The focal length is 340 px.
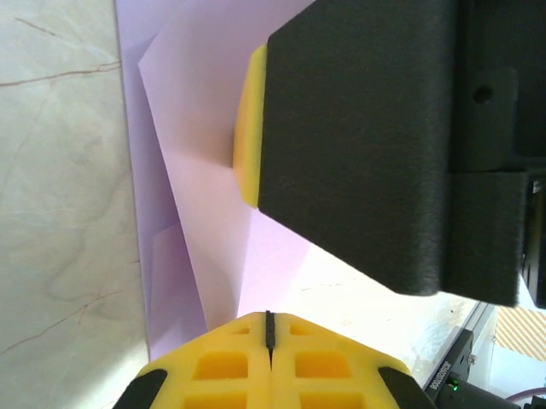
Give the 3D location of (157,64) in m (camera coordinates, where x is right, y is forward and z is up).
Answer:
(-0.029, 0.086, 0.037)

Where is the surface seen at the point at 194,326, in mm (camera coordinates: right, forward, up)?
(-24, 107, -39)

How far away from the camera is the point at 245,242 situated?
0.118m

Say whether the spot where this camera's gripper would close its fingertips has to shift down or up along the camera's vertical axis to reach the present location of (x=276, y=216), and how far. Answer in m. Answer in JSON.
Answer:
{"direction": "up", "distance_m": 0.033}

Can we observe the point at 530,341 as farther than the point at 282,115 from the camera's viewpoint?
Yes

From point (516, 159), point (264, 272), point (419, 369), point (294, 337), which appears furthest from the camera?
point (419, 369)

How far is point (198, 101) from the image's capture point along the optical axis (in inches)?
3.80

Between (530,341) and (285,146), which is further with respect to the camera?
(530,341)

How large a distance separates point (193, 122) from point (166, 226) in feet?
0.101

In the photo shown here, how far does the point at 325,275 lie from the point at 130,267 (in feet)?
0.315

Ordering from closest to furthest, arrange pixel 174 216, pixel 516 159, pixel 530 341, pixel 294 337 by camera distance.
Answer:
pixel 516 159 → pixel 294 337 → pixel 174 216 → pixel 530 341

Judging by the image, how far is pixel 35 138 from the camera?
0.070 metres

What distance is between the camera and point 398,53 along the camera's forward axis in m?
0.052

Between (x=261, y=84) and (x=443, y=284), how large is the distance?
5.2 cm

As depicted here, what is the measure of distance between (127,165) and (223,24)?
0.167ft

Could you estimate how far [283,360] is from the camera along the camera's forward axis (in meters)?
0.066

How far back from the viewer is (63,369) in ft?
0.263

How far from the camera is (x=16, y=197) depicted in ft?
0.226

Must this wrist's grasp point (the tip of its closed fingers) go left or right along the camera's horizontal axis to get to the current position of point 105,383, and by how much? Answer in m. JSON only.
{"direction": "left", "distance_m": 0.044}

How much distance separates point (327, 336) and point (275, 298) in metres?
0.060

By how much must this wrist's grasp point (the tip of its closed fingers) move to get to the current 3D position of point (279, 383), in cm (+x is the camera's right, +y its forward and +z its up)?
(0.1, -3.4, 0.3)

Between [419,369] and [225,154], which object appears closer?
[225,154]

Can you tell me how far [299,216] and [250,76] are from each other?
0.034 m

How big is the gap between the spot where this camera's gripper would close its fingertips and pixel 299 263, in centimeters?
5.2

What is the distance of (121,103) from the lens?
8.1 centimetres

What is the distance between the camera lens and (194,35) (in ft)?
0.304

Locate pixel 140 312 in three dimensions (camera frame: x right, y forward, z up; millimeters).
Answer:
(-36, 93, -30)
